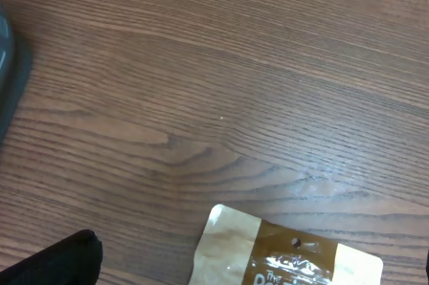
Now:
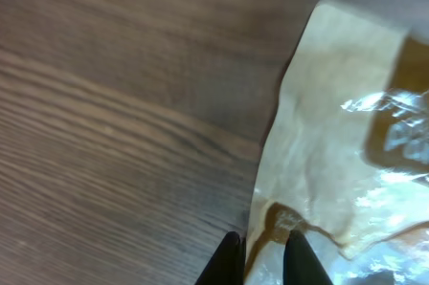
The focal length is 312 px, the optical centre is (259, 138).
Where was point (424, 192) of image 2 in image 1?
out of view
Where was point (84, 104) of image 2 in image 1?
hidden
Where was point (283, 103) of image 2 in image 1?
[196, 265]
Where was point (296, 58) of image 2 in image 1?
[203, 236]
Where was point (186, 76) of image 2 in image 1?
[136, 248]
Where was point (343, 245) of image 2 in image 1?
out of view
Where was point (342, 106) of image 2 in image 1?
[229, 266]
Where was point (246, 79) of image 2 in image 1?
[175, 249]
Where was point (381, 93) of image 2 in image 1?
[249, 256]
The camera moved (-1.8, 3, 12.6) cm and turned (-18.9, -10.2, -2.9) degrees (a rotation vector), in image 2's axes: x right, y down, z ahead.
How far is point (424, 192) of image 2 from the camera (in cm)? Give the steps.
In image 1: out of view, so can't triangulate
Depth ≈ 13.2 cm
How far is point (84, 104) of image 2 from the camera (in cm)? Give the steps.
In image 1: hidden, so can't triangulate
Depth ≈ 17.7 cm
